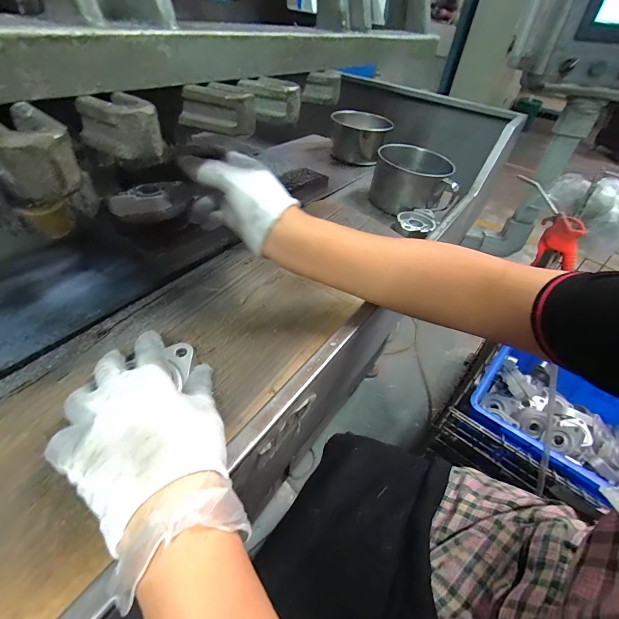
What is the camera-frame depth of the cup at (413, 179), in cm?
63.0
